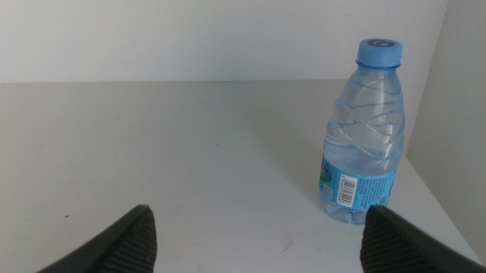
### If I wanted my jaws lined up with the bottle, how far would I slide sideways (centimetres)? Reply in plain English.
Estimate: 8.9 cm to the right.

### Is the pointing axis of your fingers within 4 cm of the blue cap? (Y/N)
N

### In the direction the fingers point, how far is the bottle ahead of the jaws (centimetres)? Reply in plain English.
It's 15.5 cm.

### How far forward along the approach axis does the blue cap sit relative to the gripper's fingertips (centimetres)? Reply in plain English.
15.1 cm more.

